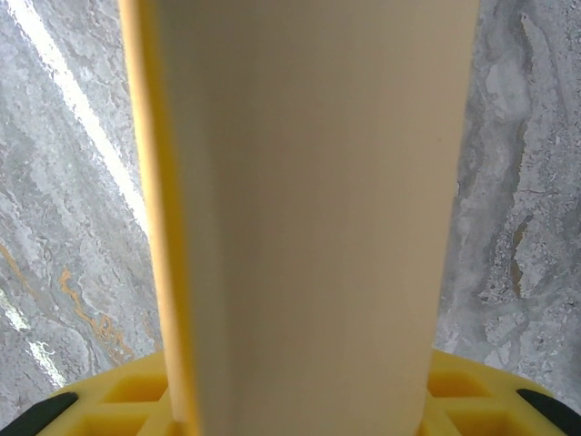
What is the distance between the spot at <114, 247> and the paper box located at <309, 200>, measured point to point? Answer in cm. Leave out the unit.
13.6
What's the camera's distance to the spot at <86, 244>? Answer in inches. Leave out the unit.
6.1
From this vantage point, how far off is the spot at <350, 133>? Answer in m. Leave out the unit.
0.044
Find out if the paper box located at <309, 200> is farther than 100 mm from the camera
no
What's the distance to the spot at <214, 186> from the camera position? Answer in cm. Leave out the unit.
4.3
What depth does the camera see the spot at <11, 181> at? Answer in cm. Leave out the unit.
14.7
